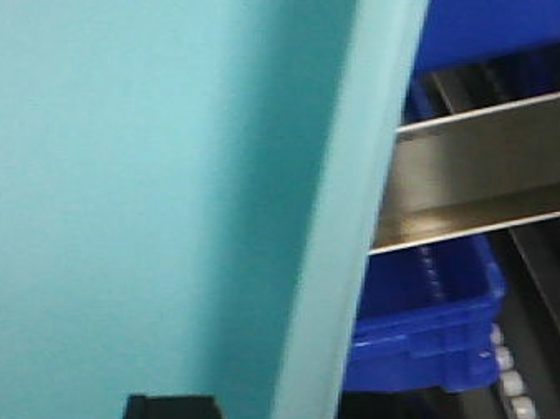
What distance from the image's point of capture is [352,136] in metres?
0.12

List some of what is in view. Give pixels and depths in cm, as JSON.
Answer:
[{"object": "pale teal-blue bin", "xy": [35, 106], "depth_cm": 17.1}]

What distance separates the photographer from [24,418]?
0.601ft

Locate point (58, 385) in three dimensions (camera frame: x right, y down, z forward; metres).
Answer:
(-0.049, 0.039, 0.181)

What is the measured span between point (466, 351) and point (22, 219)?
748mm

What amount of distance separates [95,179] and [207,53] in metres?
0.04

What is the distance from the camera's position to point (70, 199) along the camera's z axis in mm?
173

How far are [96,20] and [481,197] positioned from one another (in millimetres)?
389

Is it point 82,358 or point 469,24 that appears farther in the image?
point 469,24

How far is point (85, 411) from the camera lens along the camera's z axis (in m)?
0.18

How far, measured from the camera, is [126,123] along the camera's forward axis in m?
0.17

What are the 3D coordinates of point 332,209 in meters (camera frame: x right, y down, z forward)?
(0.007, 0.000, 0.117)

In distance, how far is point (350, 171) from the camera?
0.382 feet

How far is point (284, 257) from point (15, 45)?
0.232 feet

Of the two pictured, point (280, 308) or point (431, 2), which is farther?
point (431, 2)

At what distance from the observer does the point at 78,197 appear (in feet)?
0.57

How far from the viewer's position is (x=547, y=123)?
18.98 inches
